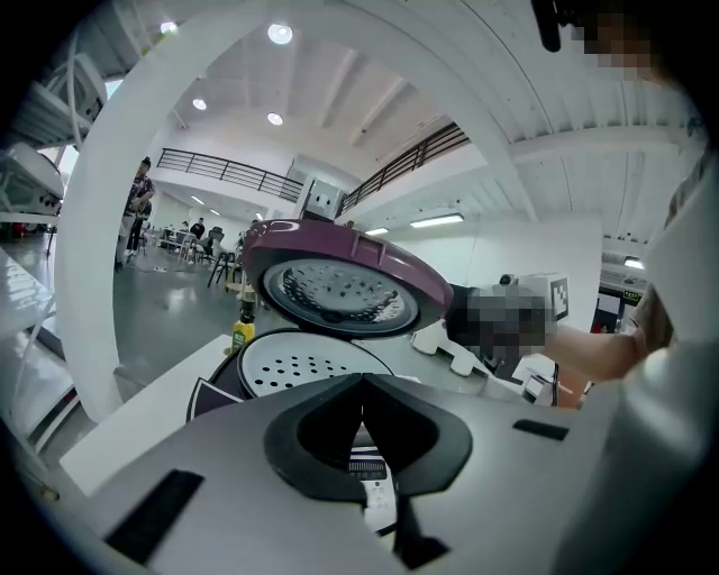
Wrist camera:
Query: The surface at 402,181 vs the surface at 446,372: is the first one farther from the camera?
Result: Yes
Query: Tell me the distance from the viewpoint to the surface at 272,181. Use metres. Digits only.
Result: 5.31
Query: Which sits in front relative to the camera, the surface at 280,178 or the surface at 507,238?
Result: surface at 507,238
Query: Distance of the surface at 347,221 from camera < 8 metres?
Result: Yes
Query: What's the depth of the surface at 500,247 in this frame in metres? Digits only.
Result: 2.15
